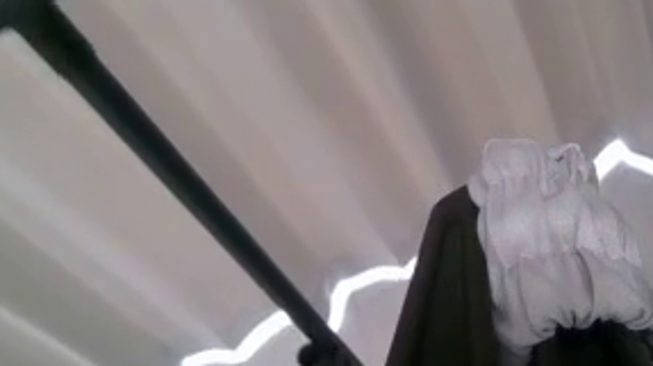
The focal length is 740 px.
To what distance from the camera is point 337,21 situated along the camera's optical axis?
45.86 inches

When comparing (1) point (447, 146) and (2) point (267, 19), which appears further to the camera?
(1) point (447, 146)

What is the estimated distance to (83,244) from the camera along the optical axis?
131.7 centimetres

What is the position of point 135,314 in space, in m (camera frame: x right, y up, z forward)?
(-0.359, -0.255, 1.466)

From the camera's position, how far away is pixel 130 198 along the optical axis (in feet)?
4.175

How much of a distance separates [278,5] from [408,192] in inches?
18.67

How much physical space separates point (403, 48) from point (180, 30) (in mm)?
348

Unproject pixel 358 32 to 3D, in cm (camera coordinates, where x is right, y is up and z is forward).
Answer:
(5.5, 23.6, 118.6)

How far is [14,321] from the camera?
1364mm

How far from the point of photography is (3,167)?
46.52 inches

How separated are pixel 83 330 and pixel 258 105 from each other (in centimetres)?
56.3

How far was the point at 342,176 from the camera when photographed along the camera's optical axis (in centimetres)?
137.3

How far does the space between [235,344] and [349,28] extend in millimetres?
754

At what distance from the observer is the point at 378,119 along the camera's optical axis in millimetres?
1309

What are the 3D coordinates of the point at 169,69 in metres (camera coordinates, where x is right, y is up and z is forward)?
(-0.228, 0.169, 1.162)

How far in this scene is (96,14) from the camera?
107.6 centimetres

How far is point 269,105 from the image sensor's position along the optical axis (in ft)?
4.091

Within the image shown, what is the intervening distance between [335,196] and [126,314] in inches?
18.12
